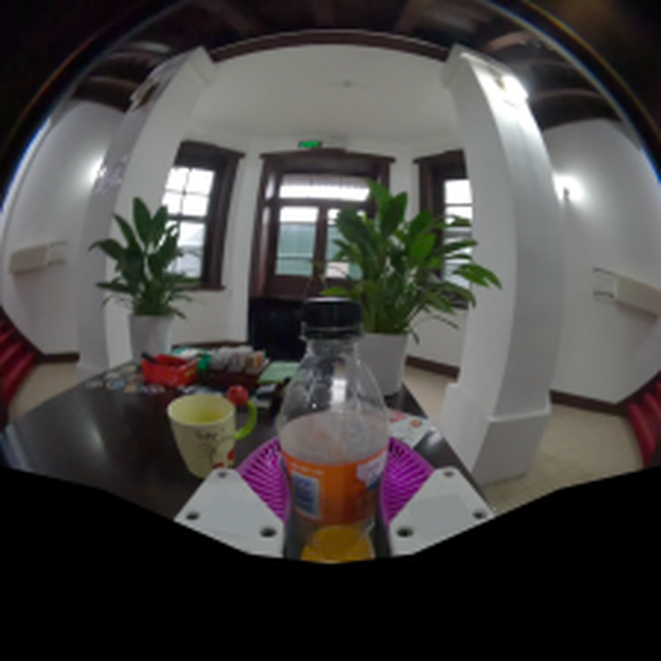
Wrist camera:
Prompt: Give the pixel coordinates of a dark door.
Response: (308, 237)

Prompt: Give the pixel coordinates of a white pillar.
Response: (520, 222)

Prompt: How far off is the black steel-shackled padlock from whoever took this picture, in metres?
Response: I can't tell, because I don't see any black steel-shackled padlock.

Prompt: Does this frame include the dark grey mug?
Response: No.

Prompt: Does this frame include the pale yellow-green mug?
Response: Yes.

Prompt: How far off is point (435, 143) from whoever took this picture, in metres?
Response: 2.70 meters.

